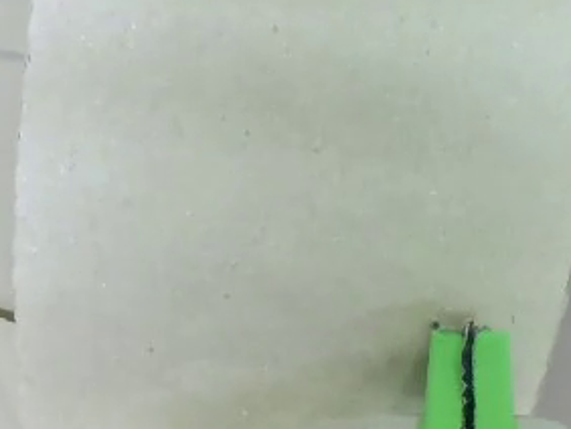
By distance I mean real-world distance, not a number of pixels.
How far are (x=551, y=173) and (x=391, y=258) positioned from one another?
0.033m

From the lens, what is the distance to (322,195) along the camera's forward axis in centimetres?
13.0

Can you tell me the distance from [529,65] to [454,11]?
0.016 m

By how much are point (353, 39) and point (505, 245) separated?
0.155 ft

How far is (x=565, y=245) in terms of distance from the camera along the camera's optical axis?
0.131 m

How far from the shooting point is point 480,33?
0.391 feet

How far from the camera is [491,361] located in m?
0.124

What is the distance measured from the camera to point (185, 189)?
131mm

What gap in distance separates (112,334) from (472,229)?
7.2 centimetres

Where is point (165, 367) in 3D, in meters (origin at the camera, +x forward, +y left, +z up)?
(0.143, 0.024, -0.030)

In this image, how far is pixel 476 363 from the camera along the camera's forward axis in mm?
124

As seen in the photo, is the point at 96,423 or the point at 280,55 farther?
the point at 96,423

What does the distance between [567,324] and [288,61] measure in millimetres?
158

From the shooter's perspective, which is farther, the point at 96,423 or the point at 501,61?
the point at 96,423

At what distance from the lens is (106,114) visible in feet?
0.416

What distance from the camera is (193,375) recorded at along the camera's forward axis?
0.143 metres

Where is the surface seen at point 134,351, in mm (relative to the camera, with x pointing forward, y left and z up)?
(142, 30, -27)

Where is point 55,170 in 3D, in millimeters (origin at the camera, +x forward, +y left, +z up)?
(131, 42, 7)

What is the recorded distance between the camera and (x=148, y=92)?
12.5 centimetres

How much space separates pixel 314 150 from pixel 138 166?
0.032 metres

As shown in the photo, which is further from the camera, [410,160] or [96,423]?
[96,423]
